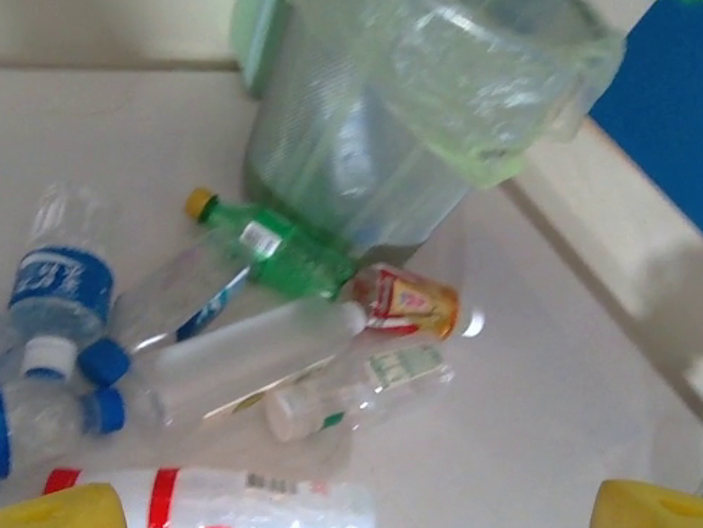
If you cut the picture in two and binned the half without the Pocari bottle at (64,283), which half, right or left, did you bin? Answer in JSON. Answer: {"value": "right"}
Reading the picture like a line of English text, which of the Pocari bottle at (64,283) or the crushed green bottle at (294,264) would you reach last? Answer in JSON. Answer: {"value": "the crushed green bottle"}
